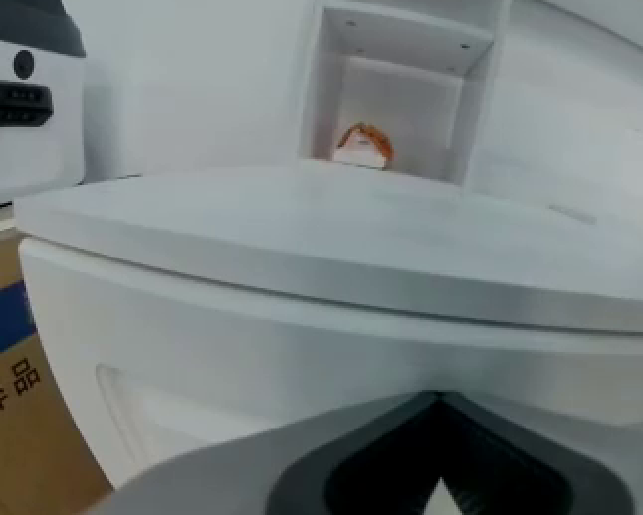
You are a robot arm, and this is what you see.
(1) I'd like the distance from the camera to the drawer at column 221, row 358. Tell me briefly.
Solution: Depth: 125 millimetres.
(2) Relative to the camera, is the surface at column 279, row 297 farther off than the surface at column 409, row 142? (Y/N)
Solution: N.
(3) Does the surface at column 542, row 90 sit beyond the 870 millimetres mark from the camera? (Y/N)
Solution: N.
